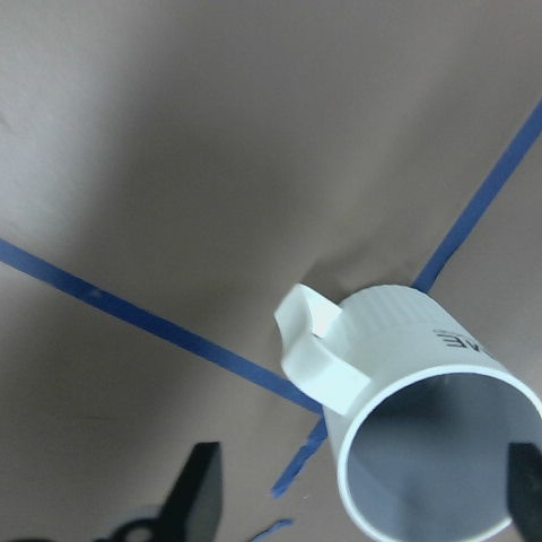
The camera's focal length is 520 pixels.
Distance from the fingertips to the cup at (446, 448): 4.1 inches.
